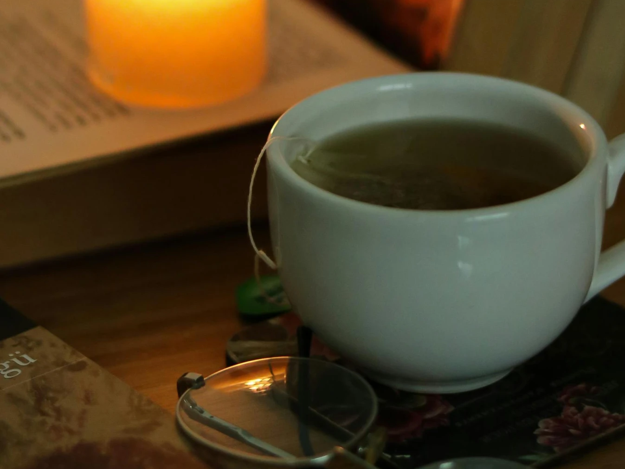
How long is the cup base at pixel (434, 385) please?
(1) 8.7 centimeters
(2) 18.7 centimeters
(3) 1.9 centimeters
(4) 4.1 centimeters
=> (4) 4.1 centimeters
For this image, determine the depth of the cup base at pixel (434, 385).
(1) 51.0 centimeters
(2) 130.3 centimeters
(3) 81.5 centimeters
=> (1) 51.0 centimeters
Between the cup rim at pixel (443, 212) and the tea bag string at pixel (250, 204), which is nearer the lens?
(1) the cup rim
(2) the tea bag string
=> (1) the cup rim
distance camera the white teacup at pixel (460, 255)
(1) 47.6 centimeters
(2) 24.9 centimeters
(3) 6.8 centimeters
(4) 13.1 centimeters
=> (1) 47.6 centimeters
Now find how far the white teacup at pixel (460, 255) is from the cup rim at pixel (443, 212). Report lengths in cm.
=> 1.2 centimeters
